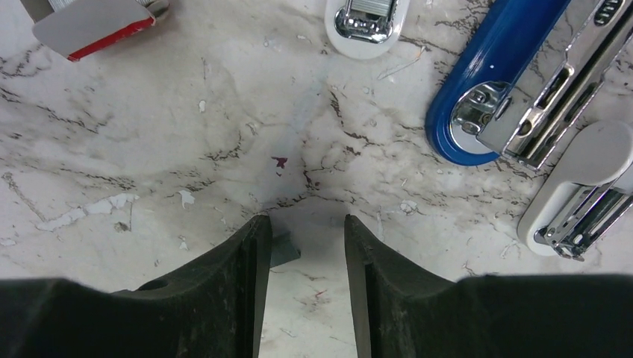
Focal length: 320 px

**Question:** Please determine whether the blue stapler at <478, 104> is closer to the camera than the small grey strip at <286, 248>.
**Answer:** yes

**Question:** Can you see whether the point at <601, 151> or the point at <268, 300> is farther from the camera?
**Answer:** point at <268, 300>

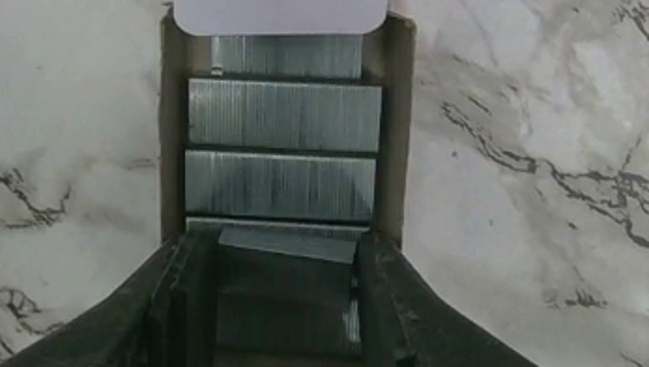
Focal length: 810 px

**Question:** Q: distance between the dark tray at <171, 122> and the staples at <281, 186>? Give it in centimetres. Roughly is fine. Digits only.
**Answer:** 2

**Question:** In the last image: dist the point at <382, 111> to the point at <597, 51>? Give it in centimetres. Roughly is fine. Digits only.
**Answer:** 4

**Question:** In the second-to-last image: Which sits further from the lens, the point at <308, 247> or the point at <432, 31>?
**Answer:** point at <308, 247>

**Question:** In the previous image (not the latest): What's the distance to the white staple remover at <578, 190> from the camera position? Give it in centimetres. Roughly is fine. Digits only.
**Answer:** 14

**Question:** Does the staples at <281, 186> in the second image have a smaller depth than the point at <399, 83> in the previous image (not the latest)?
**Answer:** no

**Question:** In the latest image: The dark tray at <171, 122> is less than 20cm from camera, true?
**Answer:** yes

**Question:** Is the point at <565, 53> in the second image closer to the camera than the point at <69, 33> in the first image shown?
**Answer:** no

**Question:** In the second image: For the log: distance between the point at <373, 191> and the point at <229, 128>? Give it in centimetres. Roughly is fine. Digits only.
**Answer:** 3

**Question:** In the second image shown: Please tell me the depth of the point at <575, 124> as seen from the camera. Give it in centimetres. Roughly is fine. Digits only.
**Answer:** 15

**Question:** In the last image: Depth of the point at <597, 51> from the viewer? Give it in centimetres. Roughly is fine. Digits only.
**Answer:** 14

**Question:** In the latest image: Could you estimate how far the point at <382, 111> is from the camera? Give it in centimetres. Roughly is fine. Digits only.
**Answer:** 14

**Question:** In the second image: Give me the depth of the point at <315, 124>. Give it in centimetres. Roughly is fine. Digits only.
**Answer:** 14

